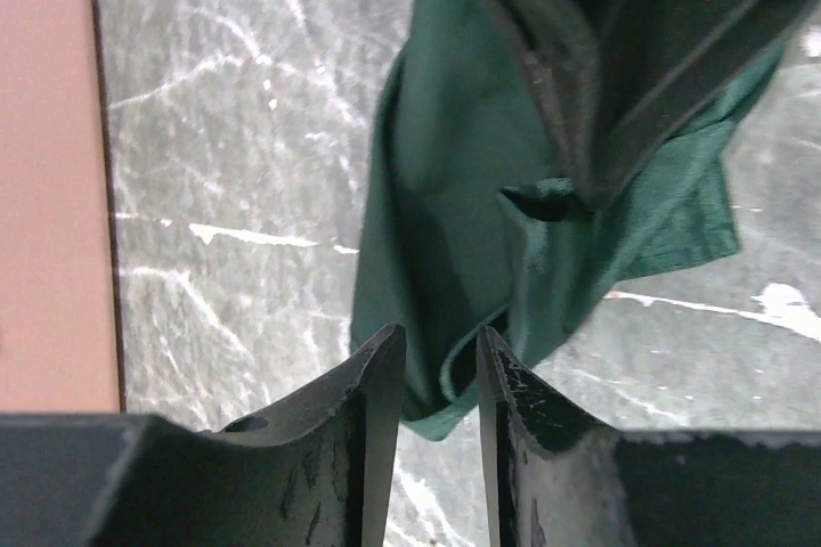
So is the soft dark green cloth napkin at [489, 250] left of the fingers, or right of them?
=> Right
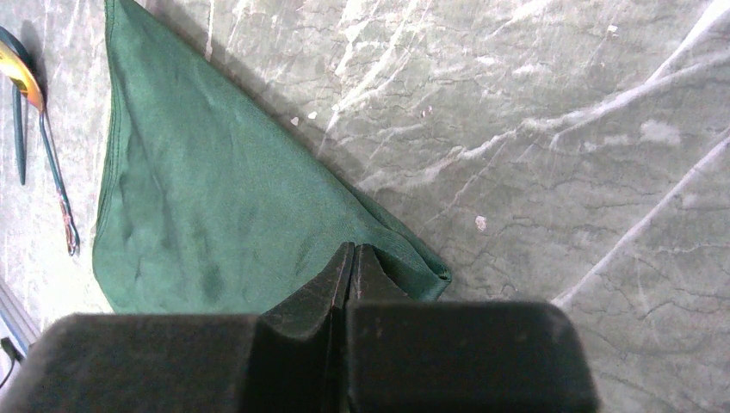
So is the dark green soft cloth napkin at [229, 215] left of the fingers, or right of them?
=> Left
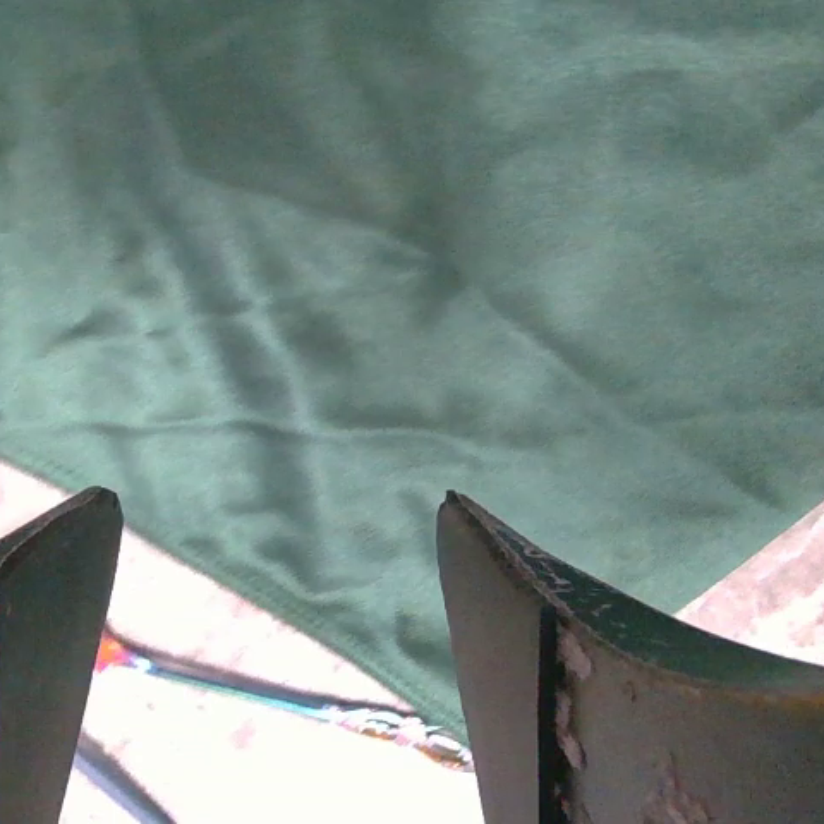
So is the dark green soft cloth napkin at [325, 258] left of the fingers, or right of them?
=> Right
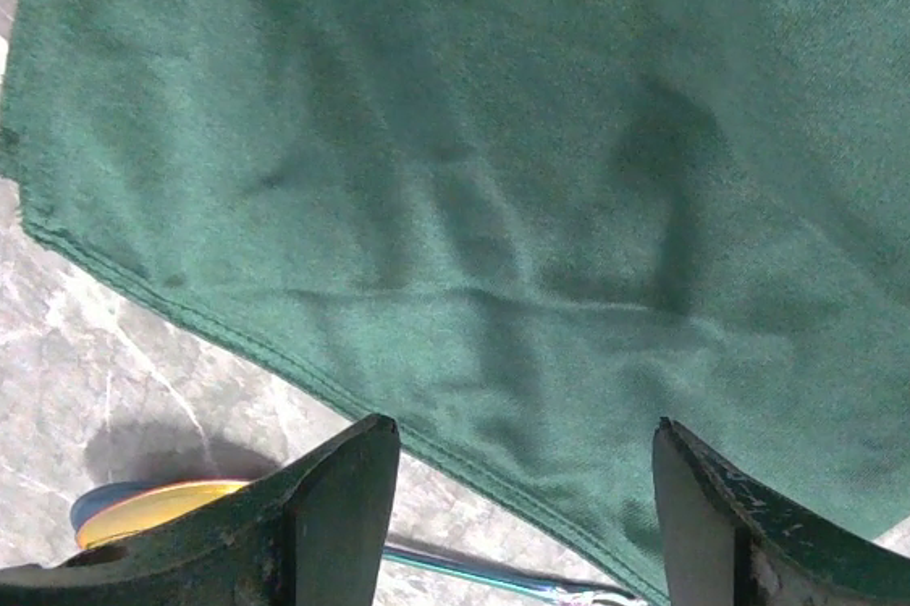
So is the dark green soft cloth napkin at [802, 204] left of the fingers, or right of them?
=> Right
